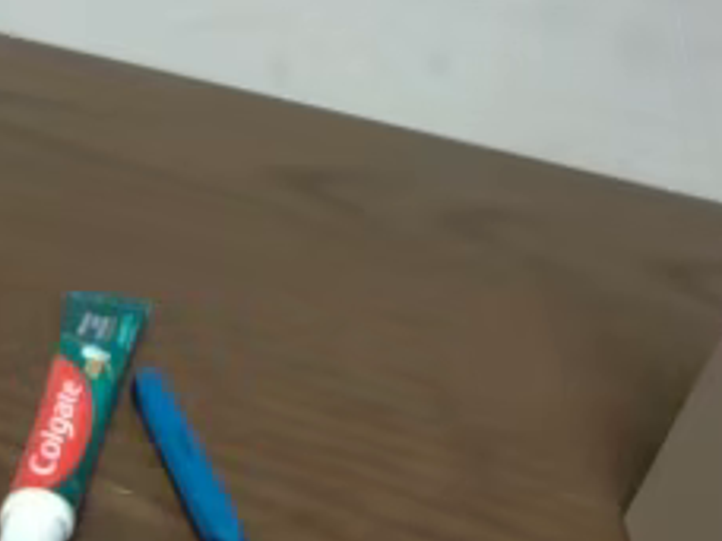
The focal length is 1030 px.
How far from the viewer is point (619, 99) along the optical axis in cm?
60.6

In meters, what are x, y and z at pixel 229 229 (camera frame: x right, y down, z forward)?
(-0.062, -0.019, 0.479)

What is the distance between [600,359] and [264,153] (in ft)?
0.682

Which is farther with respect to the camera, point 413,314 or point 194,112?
point 194,112

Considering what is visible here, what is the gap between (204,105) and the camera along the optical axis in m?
0.586

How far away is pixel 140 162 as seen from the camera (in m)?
0.512

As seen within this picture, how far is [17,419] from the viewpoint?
1.123ft

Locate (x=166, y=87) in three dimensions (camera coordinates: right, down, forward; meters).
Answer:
(-0.115, -0.108, 0.596)

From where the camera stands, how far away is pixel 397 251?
1.632 ft

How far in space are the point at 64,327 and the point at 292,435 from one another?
0.092 meters

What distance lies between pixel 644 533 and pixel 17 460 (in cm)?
21.1

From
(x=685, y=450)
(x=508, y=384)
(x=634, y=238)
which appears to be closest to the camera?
(x=685, y=450)

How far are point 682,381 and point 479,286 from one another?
9.7 cm

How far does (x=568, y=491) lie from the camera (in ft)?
1.249

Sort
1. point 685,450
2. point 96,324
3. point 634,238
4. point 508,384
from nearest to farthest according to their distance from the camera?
point 685,450 < point 96,324 < point 508,384 < point 634,238

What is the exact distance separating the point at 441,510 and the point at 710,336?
0.670 ft

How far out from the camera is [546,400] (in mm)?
424

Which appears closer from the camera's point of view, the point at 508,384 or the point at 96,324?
the point at 96,324

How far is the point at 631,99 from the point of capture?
60.5 cm

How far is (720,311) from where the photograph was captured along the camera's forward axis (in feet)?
1.716

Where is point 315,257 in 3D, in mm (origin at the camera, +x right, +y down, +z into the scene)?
(-22, -6, 475)

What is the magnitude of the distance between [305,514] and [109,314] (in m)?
0.110
